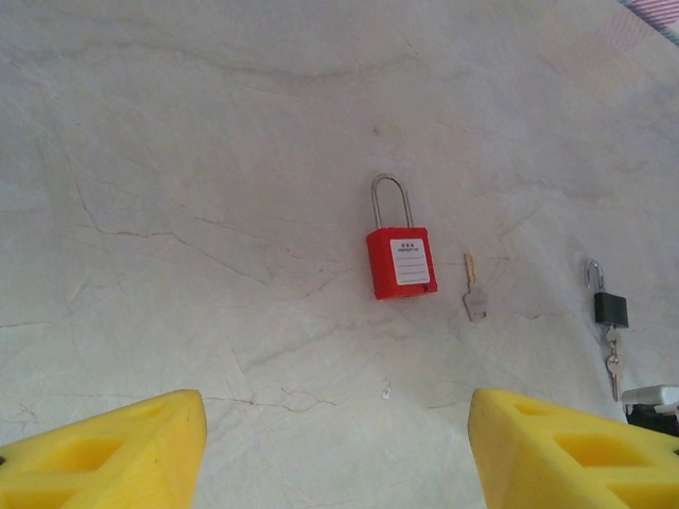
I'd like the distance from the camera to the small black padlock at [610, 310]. 37.8 cm
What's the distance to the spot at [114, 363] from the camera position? 20.3 cm
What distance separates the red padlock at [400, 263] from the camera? 27.0 cm
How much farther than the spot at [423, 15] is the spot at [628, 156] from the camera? 10.8 cm
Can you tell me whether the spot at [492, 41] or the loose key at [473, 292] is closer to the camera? the loose key at [473, 292]
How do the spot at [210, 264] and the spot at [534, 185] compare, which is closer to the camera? the spot at [210, 264]
